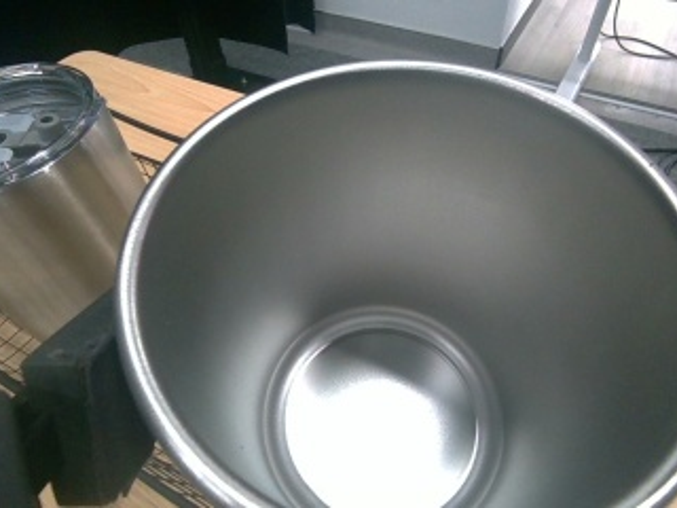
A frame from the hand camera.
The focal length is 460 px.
Give the range difference of point column 32, row 303 relative to point column 392, row 286.
1. 8.7 cm 2. 17.5 cm
=> 1.
What depth would a depth sensor at the camera report for point column 394, row 109?
1. 18.3 cm 2. 9.1 cm
=> 2.
Quick one: depth of point column 405, row 335?
1. 6.9 cm 2. 12.7 cm 3. 3.7 cm
=> 2.
Give an estimate of the distance between point column 394, row 109 and point column 487, row 233.
1. 8.1 cm 2. 2.2 cm 3. 5.2 cm 4. 3.4 cm
=> 4.
Is point column 625, row 43 out past 76 cm from the camera?
1. Yes 2. No
=> 1.
Judge whether point column 644, row 214 lies more than 13 cm away from the camera.
1. Yes 2. No
=> 2.
Guess how far point column 487, row 233 is from the lens.
1. 1.4 cm 2. 2.7 cm 3. 9.9 cm 4. 5.2 cm
=> 3.
